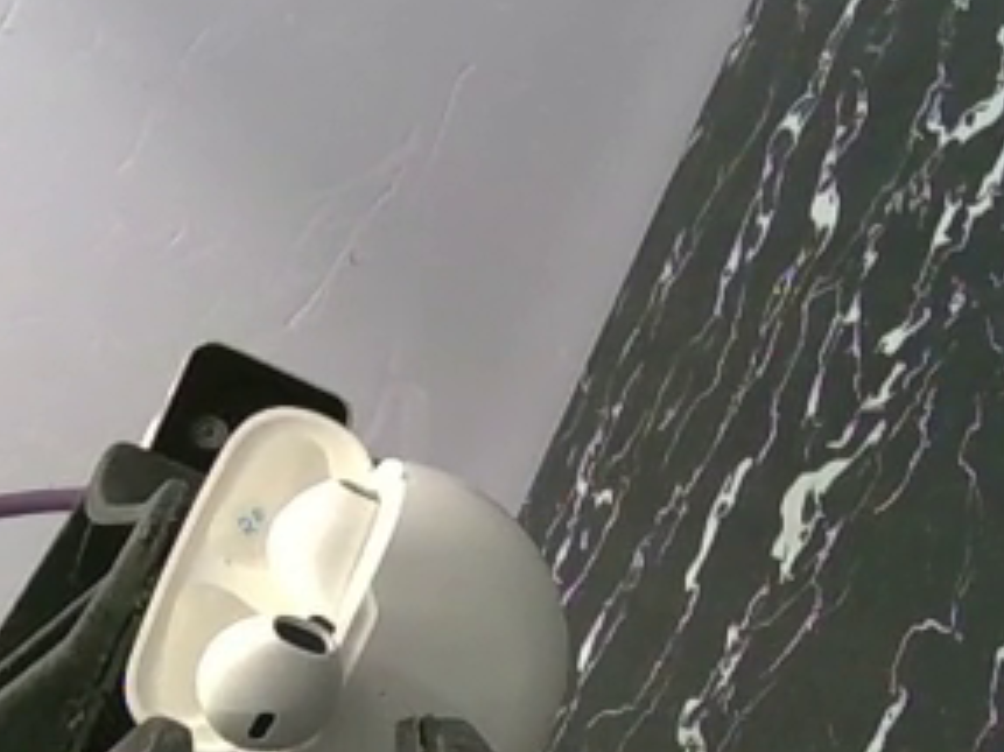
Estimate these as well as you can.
Give me the width of the earbud at column 274, row 669, please. I need it in cm. Number only. 1.6
Let me know the depth of the earbud at column 274, row 669. I need it in cm. Number only. 14.9
